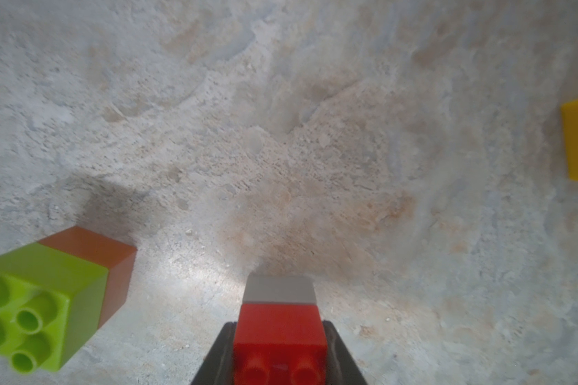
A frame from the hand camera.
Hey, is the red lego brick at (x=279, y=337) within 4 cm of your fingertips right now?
Yes
